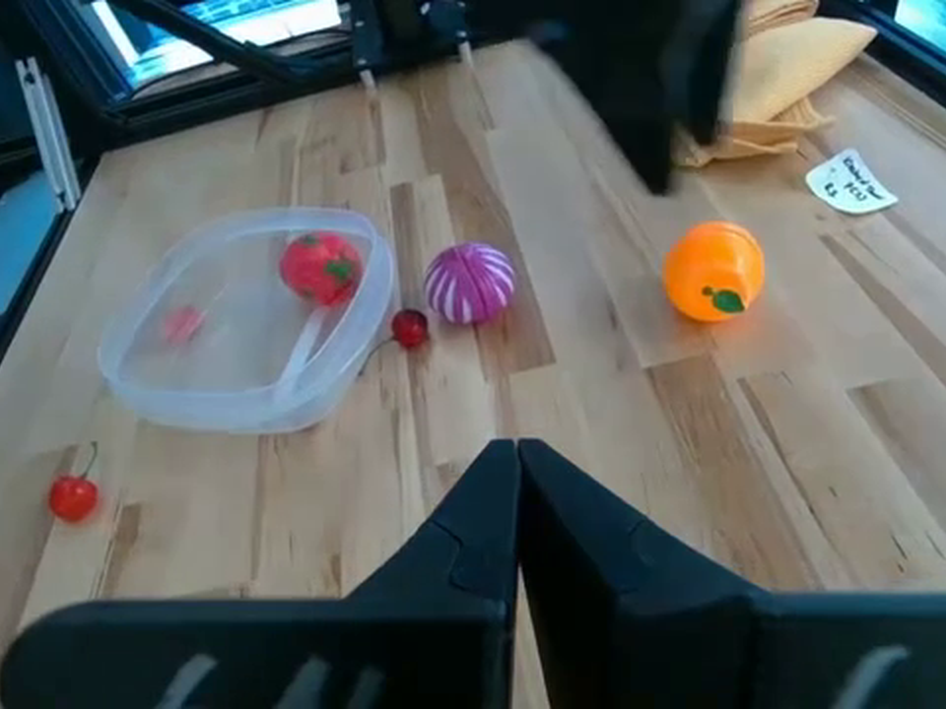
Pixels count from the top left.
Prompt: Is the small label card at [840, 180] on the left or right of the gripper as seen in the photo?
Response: right

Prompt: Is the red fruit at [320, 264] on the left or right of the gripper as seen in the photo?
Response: left

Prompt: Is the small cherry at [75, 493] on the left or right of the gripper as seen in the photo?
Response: left

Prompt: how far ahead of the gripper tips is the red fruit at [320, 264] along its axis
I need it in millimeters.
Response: About 323 mm.

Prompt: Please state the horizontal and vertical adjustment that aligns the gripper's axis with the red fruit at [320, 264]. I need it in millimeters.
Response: Aligning the claw with the red fruit at [320, 264] in the end effector's frame takes 104 mm to the left and 37 mm down.

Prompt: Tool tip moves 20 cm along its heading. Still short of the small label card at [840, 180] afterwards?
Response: yes

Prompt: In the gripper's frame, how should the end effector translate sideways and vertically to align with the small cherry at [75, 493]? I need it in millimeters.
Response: It's 230 mm to the left and 145 mm down in the gripper's frame.

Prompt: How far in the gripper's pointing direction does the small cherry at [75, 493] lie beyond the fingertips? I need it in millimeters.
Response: 217 mm from the fingertips.

